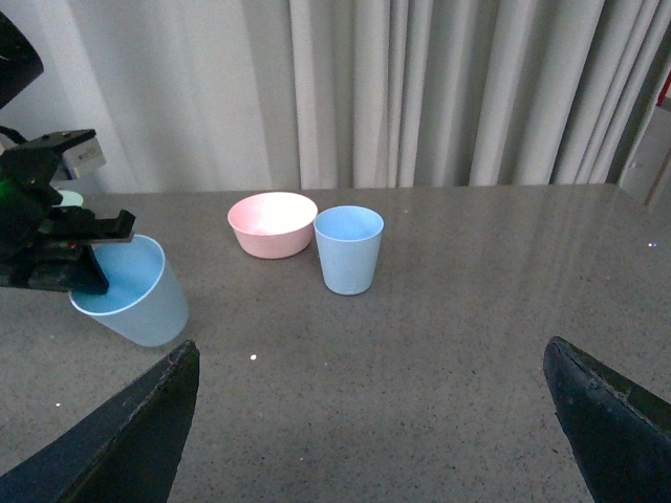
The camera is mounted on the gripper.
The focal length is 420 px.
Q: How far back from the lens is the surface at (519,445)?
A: 32.7cm
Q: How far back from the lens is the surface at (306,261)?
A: 54.4cm
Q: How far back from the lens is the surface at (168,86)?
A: 63.6cm
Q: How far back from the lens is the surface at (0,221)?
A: 25.9cm
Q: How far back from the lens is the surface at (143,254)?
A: 37.9cm
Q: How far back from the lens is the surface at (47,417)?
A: 35.3cm
